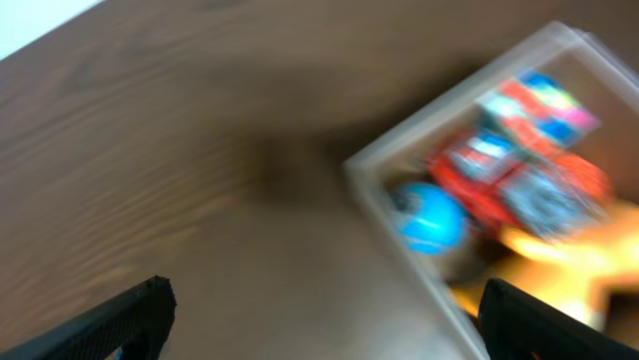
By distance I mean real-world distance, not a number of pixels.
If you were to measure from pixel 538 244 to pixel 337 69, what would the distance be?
25.2 cm

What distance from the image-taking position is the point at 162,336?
9.2cm

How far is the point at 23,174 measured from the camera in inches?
14.65

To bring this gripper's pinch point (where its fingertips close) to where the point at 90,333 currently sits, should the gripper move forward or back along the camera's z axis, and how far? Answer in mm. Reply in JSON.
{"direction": "back", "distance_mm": 29}

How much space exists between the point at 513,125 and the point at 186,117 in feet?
1.068

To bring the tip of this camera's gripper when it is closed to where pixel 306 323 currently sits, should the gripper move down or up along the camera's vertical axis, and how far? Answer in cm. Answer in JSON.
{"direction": "down", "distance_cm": 9.5}

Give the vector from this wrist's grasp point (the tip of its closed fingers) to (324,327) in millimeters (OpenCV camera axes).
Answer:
(3, 97, 194)

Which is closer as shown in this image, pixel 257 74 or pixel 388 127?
pixel 388 127

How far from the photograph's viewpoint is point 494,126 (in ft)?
0.865

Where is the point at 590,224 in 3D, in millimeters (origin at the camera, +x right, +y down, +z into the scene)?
(181, 29, 216)

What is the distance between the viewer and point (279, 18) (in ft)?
1.265

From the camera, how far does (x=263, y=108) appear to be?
356mm

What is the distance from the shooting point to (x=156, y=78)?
0.384 metres

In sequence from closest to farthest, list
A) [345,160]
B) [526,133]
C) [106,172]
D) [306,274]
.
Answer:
[526,133] → [306,274] → [345,160] → [106,172]

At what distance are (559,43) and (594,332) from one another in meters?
0.379

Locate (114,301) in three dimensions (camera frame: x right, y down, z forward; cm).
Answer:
(-4.9, 2.9, 7.6)

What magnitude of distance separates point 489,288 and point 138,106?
40.7 cm

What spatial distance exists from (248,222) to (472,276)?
0.214m

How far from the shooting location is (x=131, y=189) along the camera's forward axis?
34.9cm

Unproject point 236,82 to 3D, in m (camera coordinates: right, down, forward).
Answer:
(-0.098, -0.112, 0.369)

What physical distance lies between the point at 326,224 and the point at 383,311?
0.305ft

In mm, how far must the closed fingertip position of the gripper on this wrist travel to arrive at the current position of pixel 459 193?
199

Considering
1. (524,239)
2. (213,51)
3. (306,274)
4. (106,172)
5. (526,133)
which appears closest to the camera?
(524,239)

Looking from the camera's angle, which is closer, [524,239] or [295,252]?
[524,239]

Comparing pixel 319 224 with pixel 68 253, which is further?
pixel 68 253

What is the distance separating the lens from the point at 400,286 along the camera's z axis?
29.0 centimetres

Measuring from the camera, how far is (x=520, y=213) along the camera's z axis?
22.7cm
